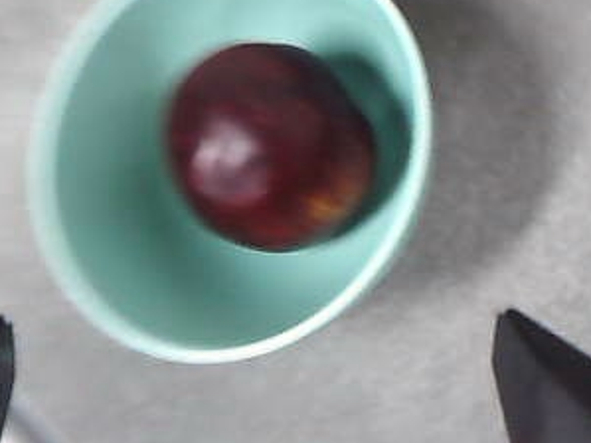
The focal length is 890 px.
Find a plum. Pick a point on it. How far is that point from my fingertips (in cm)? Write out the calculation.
Where the fingertips would meet: pixel (257, 342), depth ≈ 12.3 cm
Plum: pixel (271, 147), depth ≈ 23.0 cm
Ahead = object depth - fingertip depth = 23.0 - 12.3 = 10.7 cm
Right of the fingertips ≈ 0.4 cm
Down from the fingertips ≈ -2.5 cm
Straight-line distance = sqrt(ahead^2 + right^2 + down^2) = sqrt(10.7^2 + 0.4^2 + (-2.5)^2) = 11.0 cm
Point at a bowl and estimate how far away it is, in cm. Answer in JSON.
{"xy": [97, 232], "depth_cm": 26.9}
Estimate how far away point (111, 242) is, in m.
0.270
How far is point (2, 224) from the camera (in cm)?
34.2
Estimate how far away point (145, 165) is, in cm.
29.7
